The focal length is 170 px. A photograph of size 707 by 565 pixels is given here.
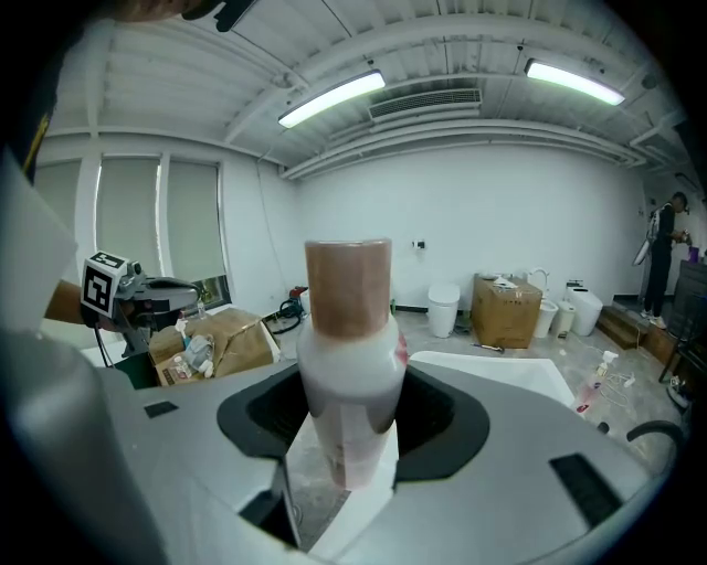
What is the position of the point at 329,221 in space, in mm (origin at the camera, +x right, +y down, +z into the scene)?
(-450, -1082, 2843)

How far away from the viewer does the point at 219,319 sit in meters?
1.13

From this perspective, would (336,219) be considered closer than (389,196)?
No

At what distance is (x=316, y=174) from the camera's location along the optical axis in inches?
105.55

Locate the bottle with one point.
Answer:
(346, 364)

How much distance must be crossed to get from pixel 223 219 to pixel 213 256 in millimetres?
544

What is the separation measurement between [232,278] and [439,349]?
9.365 feet

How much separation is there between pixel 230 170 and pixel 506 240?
397.3 centimetres

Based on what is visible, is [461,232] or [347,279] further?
[461,232]

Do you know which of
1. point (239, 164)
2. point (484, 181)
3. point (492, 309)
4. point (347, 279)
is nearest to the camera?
point (347, 279)

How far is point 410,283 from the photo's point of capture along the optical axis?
2494 mm

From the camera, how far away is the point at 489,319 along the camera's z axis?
144.7cm

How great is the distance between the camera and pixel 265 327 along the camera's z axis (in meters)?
1.16

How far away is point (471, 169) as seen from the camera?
5.604 ft

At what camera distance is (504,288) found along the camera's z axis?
1401mm

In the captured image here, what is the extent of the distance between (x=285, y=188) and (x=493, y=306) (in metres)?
3.60

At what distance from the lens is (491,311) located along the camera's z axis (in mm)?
1434

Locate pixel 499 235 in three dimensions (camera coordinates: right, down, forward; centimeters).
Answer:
(192.1, -61.8, 176.2)
